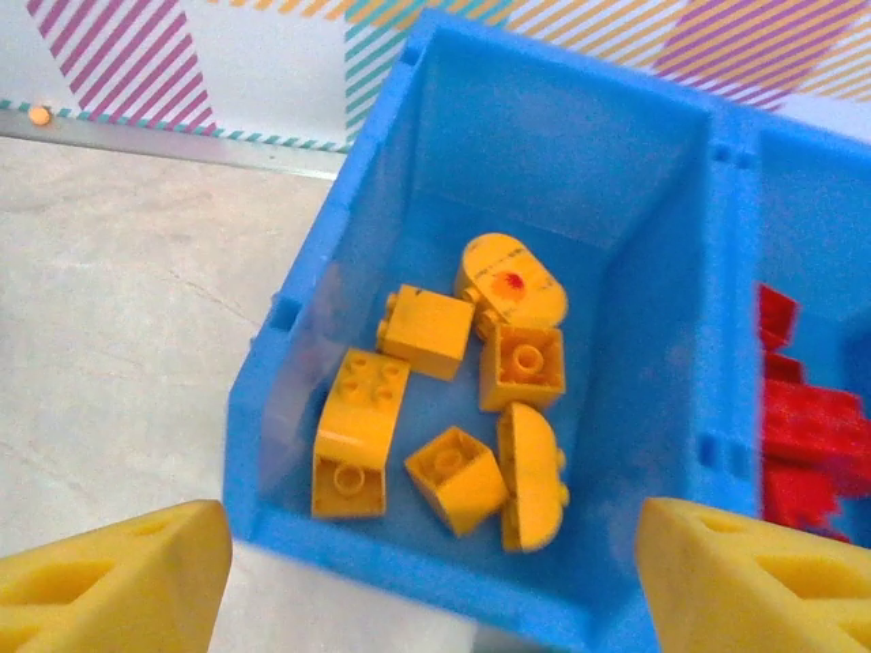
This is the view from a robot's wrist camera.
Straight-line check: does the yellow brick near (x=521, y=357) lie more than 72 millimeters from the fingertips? yes
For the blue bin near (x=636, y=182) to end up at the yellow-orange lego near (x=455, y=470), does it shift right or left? left
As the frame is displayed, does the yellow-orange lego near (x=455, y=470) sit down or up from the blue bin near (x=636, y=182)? down
